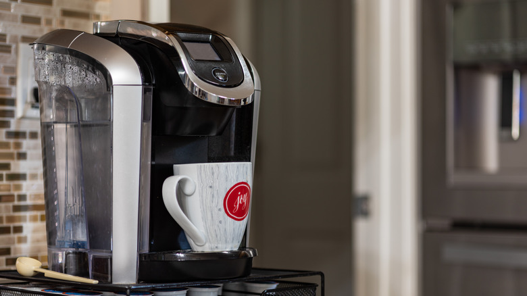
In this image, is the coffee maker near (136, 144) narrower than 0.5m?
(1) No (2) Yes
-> 2
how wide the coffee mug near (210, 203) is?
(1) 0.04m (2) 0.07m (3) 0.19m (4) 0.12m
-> 4
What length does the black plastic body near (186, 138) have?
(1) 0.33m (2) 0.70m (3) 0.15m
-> 1
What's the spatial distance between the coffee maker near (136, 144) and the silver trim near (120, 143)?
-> 0.02m
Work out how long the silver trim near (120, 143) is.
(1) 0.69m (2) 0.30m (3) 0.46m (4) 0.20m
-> 2
